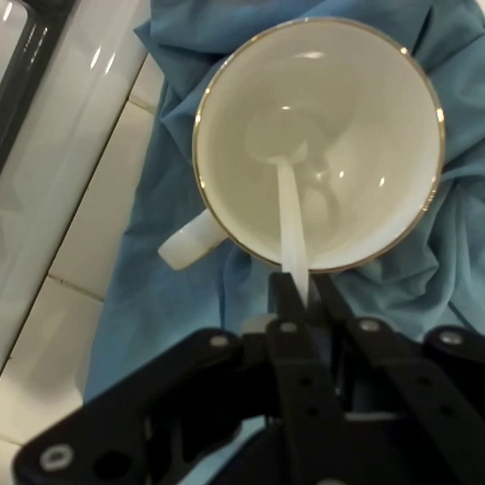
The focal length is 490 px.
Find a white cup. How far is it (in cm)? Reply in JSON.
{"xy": [374, 230], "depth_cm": 19.6}
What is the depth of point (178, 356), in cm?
11.4
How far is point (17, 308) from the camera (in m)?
0.303
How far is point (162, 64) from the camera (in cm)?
25.8
